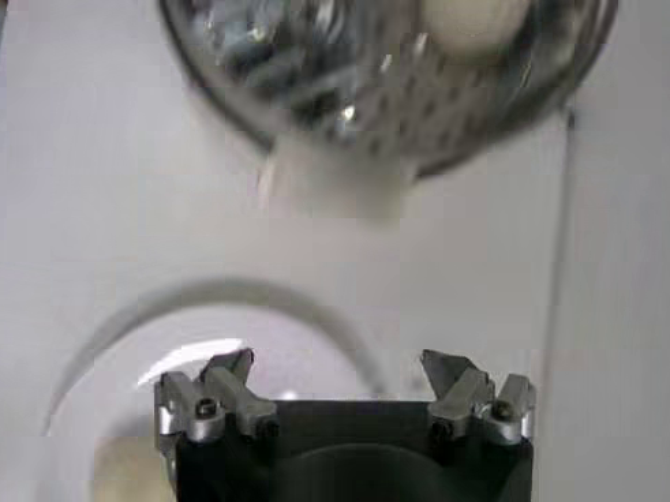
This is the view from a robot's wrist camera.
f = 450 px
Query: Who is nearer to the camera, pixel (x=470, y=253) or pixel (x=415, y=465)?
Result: pixel (x=415, y=465)
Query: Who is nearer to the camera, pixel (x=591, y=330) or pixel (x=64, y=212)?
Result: pixel (x=64, y=212)
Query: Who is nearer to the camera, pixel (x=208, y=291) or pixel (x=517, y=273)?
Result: pixel (x=208, y=291)
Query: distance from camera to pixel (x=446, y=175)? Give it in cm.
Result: ~48.5 cm
